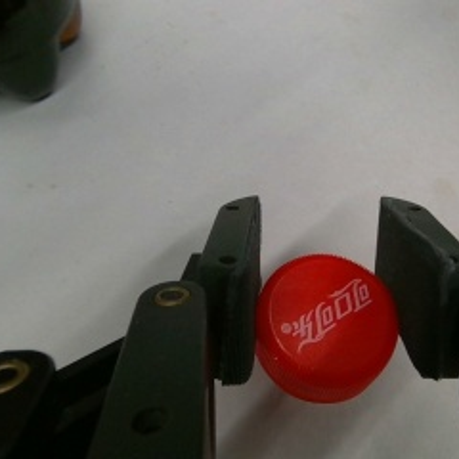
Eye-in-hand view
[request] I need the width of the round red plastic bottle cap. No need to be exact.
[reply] ~3 centimeters
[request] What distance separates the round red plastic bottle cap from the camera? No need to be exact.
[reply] ~9 centimeters
